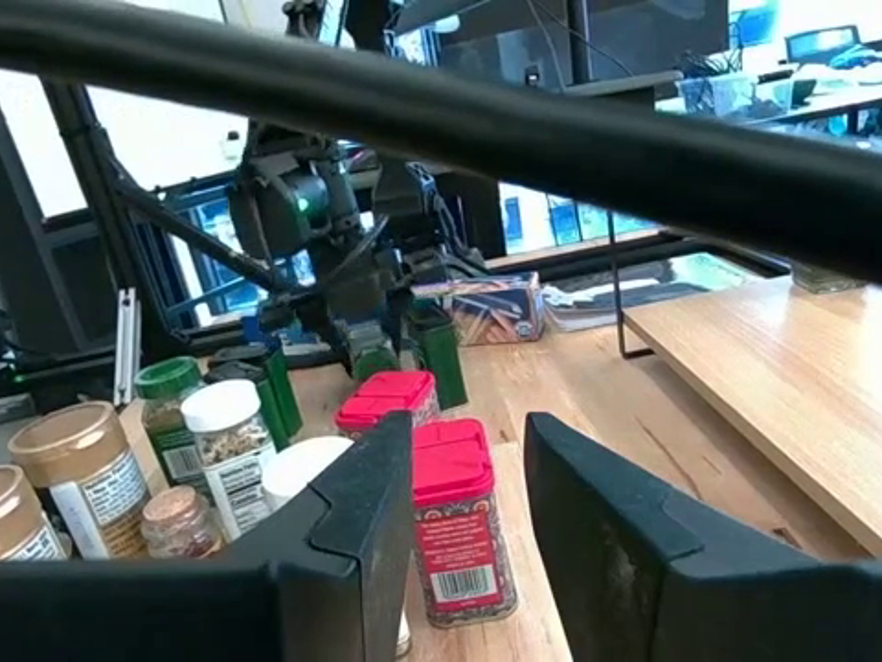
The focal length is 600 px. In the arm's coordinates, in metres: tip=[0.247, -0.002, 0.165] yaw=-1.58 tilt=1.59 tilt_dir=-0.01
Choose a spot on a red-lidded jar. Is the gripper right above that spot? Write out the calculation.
Red-lidded jar: at (456, 515)
Where the gripper would land: below the image
Offset right in the image ~ -0.013 m
Offset up in the image ~ 0.132 m
Image right, in the arm's axes = (cos(yaw), sin(yaw)) = (cos(-1.58), sin(-1.58)) = (-0.009, -1.000)
Image up, in the arm's axes = (-sin(yaw), cos(yaw)) = (1.000, -0.009)
Move = offset right * image right + offset up * image up = -0.013 * (-0.009, -1.000) + 0.132 * (1.000, -0.009) = (0.132, 0.012) m
Target = tip + move = (0.247, -0.002) + (0.132, 0.012) = (0.379, 0.010) m
Distance to move = sqrt(0.132**2 + 0.012**2) = 0.133 m
Lined up (within 0.02 m)? 0.133 >= 0.02, so no
